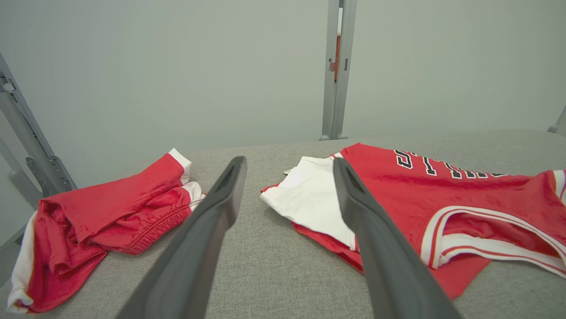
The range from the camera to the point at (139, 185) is 289 millimetres.
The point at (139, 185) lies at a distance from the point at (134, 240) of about 87 millimetres.
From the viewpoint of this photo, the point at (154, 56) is 629 millimetres away.
